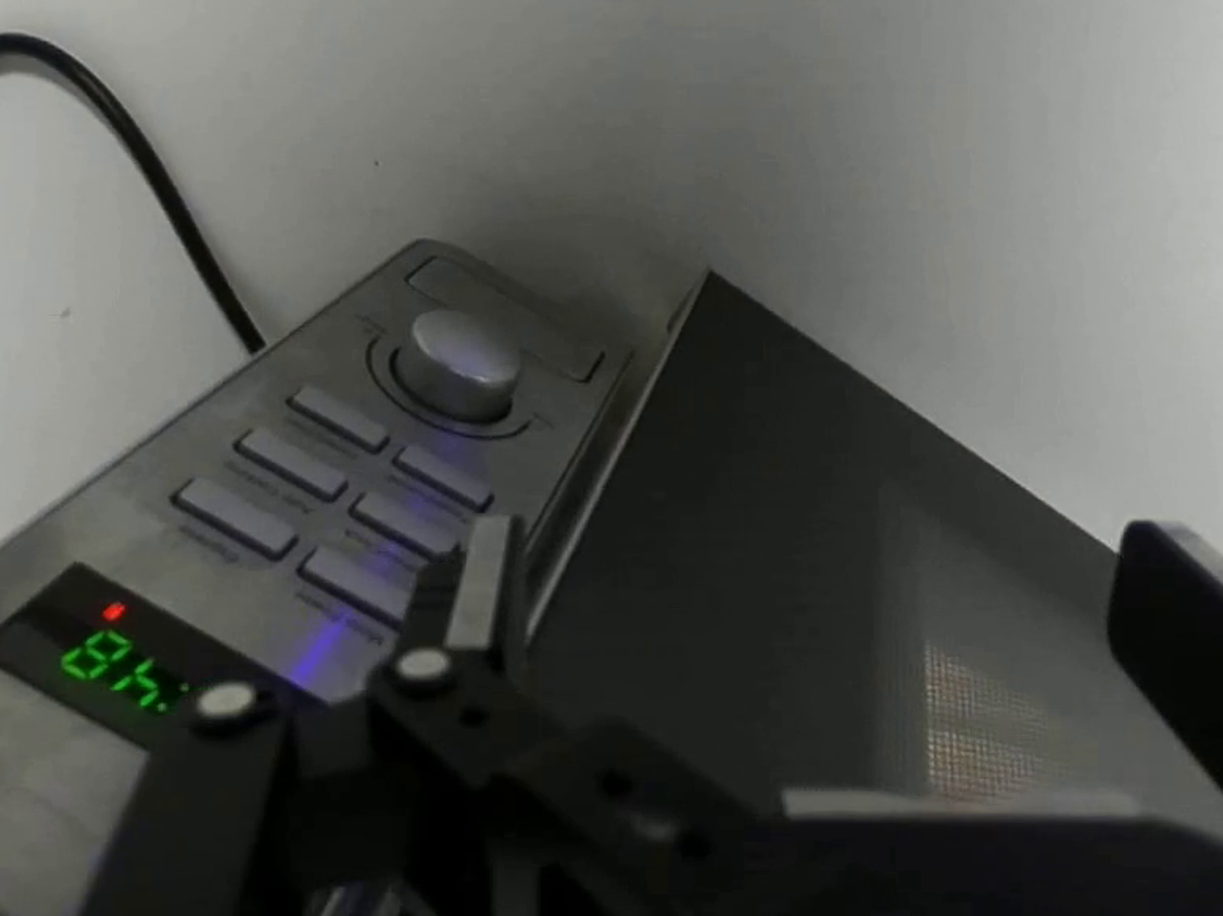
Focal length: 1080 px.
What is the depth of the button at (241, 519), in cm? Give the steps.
Physical span ≈ 2.2 cm
Edges: (184, 488), (288, 545)
Span in the image = √((288 - 184)² + (545 - 488)²) = 119 px
Depth = focal length · physical span / span in the image = 1080 · 2.2 / 119 = 20.0 cm
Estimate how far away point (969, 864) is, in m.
0.083
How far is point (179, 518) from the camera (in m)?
0.199
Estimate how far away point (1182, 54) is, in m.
0.286
